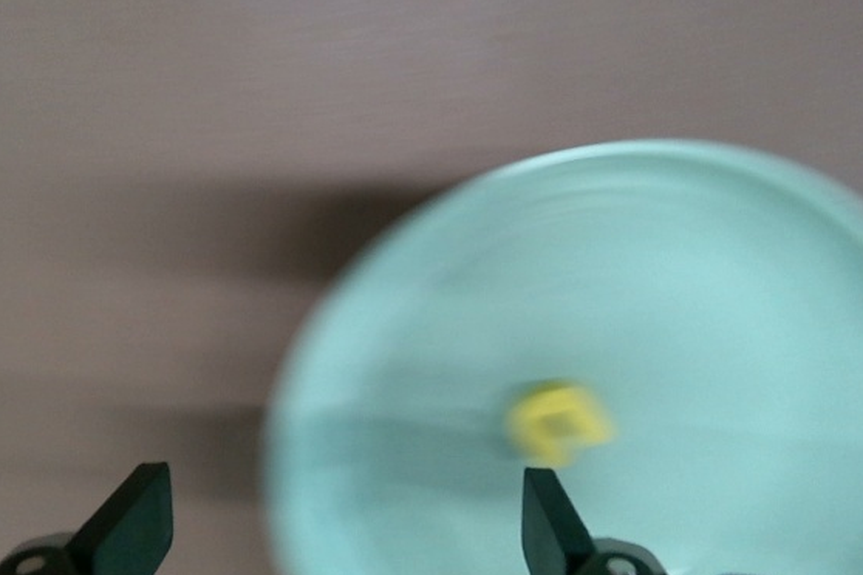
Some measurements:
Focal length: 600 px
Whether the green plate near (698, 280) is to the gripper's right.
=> Yes
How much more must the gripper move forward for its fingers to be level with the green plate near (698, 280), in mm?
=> 24
